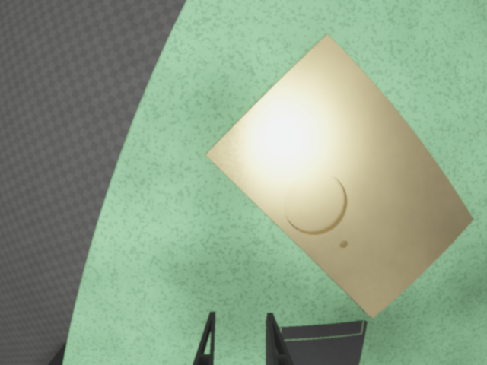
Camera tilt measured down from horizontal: 79°
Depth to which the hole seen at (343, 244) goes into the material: 0.5 cm
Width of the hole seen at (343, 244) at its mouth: 0.6 cm
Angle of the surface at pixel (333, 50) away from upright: 90°
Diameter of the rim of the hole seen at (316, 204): 4.4 cm
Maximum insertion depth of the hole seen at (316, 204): 0.7 cm
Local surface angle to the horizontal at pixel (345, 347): 0°
